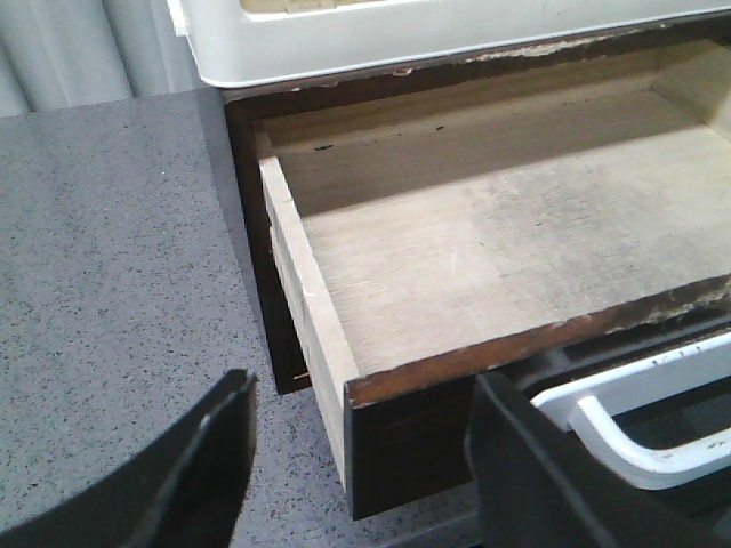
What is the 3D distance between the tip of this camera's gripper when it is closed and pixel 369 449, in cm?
6.3

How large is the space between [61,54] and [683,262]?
0.682 metres

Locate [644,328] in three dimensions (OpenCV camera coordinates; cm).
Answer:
(8.8, 2.4, 18.0)

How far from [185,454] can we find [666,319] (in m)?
0.158

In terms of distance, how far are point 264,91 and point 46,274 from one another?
12.81 inches

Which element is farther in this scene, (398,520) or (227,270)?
(227,270)

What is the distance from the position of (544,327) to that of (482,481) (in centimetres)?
8.0

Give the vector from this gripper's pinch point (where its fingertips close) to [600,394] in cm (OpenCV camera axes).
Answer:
(7.7, 1.4, 7.0)

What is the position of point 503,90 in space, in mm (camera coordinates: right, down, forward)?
(96, -113, 396)

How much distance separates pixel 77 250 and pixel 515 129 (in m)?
0.377

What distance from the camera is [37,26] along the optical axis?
2.104ft

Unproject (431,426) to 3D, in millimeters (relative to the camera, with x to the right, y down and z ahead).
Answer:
(20, 54, 175)

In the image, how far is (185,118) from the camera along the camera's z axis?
67.6 cm

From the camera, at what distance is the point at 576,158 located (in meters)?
0.367

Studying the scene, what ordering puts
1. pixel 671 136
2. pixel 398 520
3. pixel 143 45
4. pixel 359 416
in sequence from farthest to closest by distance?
pixel 143 45, pixel 671 136, pixel 398 520, pixel 359 416

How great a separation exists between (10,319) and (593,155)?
1.434 ft

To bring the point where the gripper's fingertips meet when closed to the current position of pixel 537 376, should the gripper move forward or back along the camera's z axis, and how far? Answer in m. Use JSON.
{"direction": "forward", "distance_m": 0.060}

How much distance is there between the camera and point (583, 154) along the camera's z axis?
0.370 meters

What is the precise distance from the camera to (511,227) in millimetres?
320

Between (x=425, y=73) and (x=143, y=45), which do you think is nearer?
(x=425, y=73)

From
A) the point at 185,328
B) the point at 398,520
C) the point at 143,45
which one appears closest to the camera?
the point at 398,520

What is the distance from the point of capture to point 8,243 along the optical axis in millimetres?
499

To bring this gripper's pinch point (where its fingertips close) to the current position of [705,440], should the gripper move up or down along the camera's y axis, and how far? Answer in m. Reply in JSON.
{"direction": "down", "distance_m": 0.026}

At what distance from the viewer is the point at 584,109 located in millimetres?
408

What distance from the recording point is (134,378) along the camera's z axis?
1.272ft

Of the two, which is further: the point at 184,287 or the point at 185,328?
the point at 184,287

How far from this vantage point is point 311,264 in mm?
213
